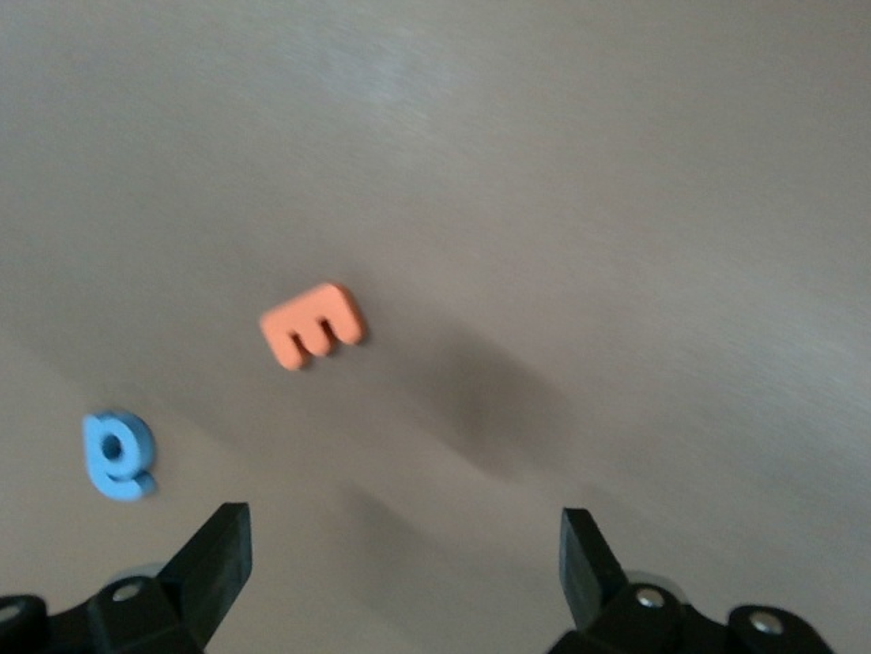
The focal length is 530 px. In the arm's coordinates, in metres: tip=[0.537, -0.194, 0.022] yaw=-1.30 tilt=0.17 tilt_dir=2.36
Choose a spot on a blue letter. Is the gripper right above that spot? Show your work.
Blue letter: pixel (120, 455)
Going straight down, the gripper lands at: (422, 490)
Offset right in the picture ≈ -0.121 m
Offset up in the picture ≈ 0.009 m
Picture right, in the arm's axes = (cos(yaw), sin(yaw)) = (cos(-1.30), sin(-1.30)) = (0.267, -0.964)
Picture up, in the arm's axes = (-sin(yaw), cos(yaw)) = (0.964, 0.267)
Move = offset right * picture right + offset up * picture up = -0.121 * (0.267, -0.964) + 0.009 * (0.964, 0.267) = (-0.024, 0.119) m
New position = tip + move = (0.537, -0.194) + (-0.024, 0.119) = (0.513, -0.075) m
Length of the move = sqrt((-0.024)^2 + 0.119^2) = 0.121 m
Lined up (within 0.02 m)? 0.121 >= 0.02, so no
